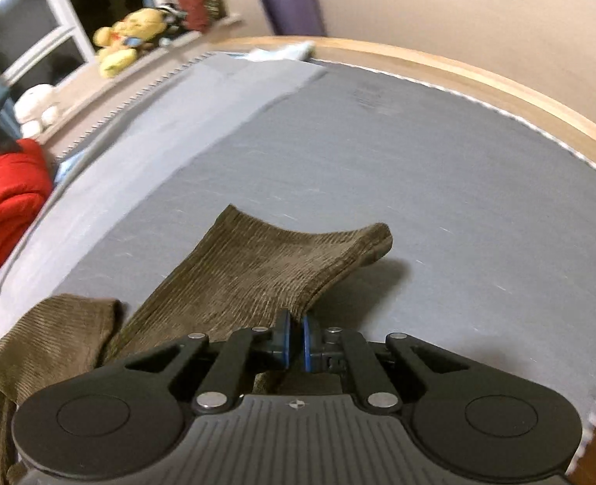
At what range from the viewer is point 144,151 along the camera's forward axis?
55.1cm

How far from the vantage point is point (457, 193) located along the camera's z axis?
28.5 centimetres

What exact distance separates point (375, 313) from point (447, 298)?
0.07 meters

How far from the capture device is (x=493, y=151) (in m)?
0.31

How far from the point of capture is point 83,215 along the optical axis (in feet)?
1.57

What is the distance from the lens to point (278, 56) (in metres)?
0.66

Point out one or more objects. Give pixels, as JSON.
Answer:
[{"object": "leg hem", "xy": [301, 270]}]

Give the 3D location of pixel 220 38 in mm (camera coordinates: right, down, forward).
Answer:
(-334, -873, 981)

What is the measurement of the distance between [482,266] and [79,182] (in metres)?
0.82

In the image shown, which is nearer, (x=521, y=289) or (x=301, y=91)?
(x=521, y=289)

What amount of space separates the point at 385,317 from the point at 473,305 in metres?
0.08

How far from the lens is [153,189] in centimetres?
44.6

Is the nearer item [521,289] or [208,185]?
[521,289]

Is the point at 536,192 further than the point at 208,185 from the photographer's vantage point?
No

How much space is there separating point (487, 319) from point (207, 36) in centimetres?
130.9

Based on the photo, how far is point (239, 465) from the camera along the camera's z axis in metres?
0.04

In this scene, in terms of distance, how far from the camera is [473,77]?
1.155ft

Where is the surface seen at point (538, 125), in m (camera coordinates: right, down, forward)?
(0.368, -0.185, 0.302)
